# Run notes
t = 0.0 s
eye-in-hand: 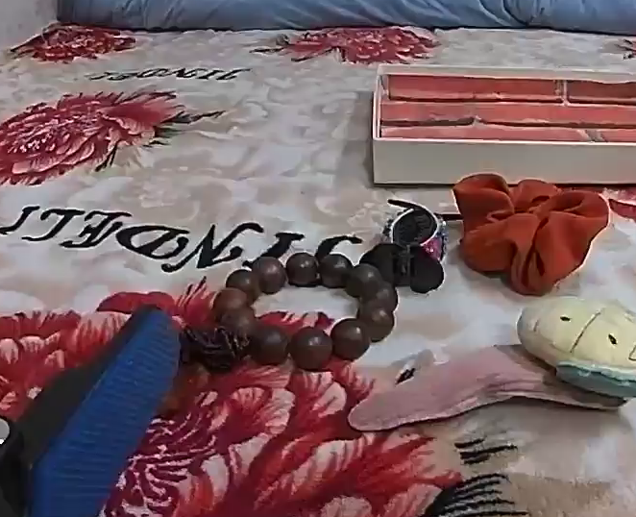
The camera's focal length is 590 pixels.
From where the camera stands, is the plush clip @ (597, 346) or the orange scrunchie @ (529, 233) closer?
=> the plush clip
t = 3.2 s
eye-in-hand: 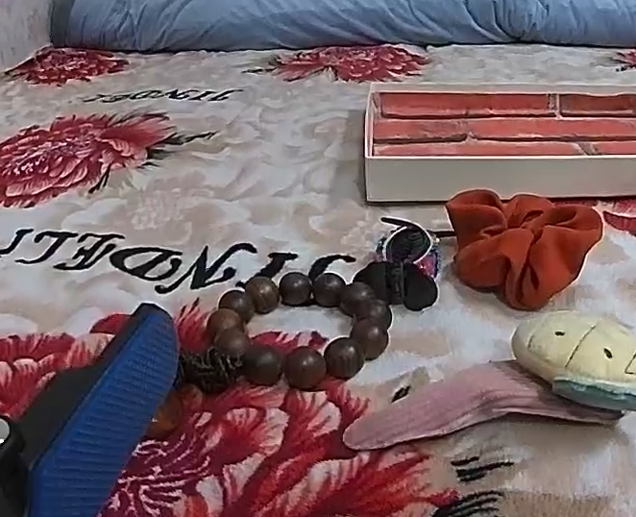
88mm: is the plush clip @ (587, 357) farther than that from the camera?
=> yes
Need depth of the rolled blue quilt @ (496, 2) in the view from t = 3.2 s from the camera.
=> 958mm
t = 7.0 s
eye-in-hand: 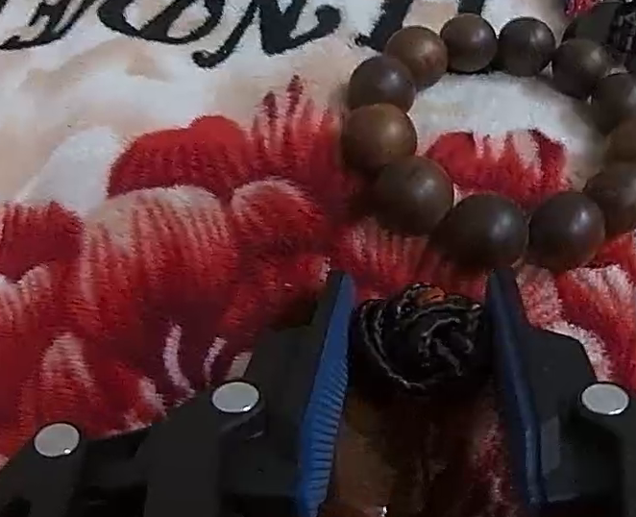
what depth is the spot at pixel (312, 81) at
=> 176mm
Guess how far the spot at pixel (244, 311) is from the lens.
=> 133mm
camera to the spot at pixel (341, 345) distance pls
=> 100mm
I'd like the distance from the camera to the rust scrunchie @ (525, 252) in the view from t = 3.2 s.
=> 309mm
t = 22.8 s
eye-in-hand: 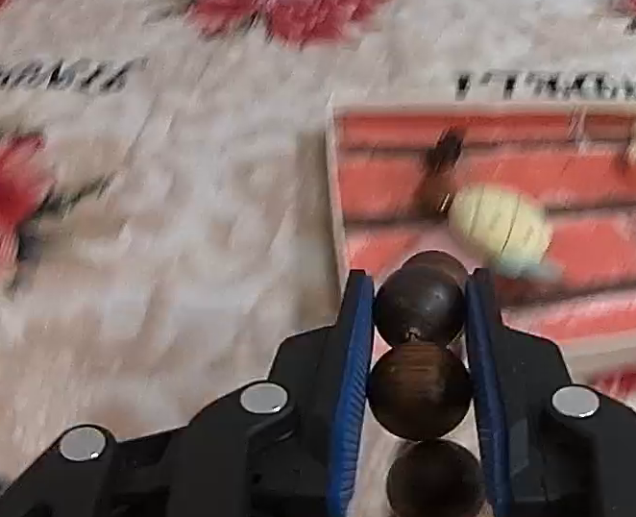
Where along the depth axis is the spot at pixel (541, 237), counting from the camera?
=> 324mm
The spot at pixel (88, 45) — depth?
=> 602mm
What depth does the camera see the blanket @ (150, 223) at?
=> 393mm
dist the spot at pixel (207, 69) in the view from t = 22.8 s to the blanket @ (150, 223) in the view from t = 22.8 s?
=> 221mm
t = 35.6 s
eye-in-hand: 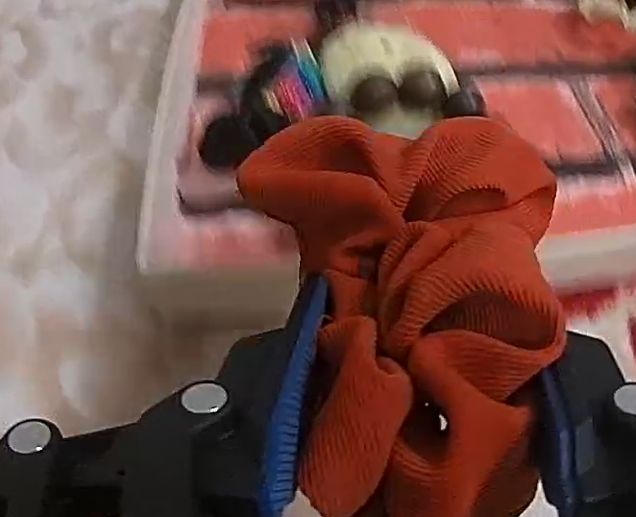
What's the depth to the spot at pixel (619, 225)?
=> 233mm
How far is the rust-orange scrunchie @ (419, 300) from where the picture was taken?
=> 97mm
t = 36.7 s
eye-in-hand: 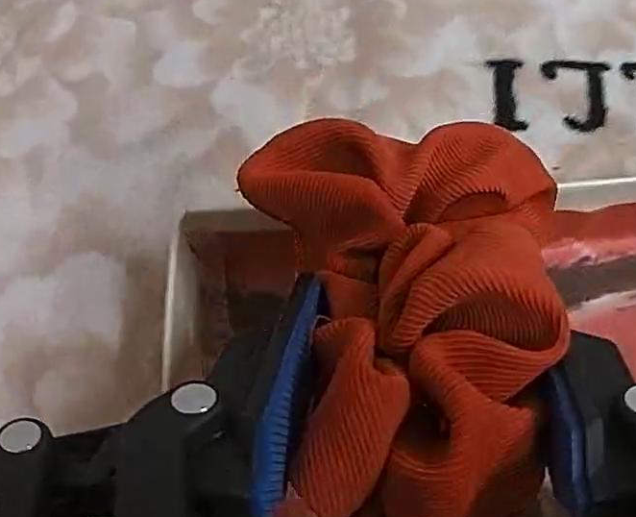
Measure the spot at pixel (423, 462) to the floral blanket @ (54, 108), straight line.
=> 227mm
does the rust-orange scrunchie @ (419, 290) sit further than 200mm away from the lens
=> no
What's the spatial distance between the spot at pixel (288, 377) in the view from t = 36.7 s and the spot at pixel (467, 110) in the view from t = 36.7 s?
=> 185mm
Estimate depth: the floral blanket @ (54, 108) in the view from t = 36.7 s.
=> 245mm
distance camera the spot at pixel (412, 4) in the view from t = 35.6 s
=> 333mm
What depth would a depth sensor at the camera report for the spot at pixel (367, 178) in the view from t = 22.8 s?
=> 415mm
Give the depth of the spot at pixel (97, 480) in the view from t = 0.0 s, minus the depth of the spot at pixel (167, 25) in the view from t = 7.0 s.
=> -113mm
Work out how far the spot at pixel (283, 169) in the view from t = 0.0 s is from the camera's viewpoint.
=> 484mm
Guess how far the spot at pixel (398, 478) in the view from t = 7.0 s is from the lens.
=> 110mm
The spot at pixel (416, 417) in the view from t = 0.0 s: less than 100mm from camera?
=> no
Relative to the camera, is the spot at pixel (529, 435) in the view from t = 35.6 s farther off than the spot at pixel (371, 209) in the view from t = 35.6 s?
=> no
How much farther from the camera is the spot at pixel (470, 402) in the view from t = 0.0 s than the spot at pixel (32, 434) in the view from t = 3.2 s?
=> 147mm
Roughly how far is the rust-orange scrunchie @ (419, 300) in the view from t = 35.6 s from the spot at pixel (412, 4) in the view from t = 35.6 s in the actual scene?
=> 288mm
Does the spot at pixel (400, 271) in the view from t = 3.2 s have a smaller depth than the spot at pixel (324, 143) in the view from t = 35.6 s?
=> no
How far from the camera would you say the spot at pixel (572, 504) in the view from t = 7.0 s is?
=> 64mm
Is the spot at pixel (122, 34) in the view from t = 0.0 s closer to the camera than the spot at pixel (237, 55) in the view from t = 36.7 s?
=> no
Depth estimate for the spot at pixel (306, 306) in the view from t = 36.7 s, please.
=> 108mm
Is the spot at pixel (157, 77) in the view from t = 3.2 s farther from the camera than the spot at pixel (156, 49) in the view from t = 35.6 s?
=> yes
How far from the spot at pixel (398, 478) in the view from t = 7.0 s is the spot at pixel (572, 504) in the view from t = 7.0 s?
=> 50mm
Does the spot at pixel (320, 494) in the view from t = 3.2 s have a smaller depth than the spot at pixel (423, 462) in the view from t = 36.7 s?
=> no
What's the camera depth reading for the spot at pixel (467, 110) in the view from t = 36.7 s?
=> 243mm
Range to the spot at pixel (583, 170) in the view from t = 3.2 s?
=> 407mm
